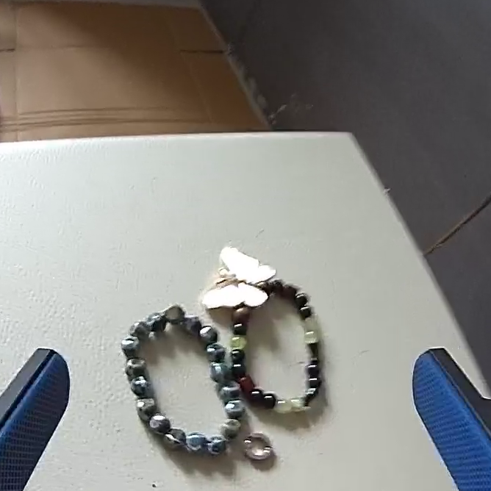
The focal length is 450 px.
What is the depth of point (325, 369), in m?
0.23
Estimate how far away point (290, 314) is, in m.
0.24
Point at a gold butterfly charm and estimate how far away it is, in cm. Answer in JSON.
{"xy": [240, 273], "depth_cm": 24.1}
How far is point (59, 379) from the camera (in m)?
0.10
